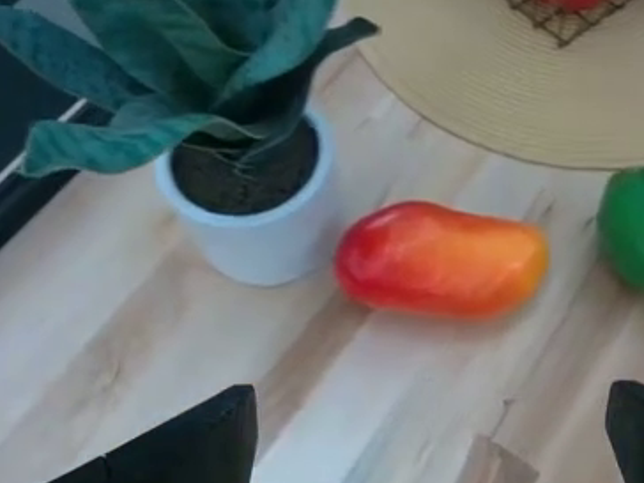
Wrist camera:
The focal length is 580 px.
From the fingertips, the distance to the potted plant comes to 18.7 cm.
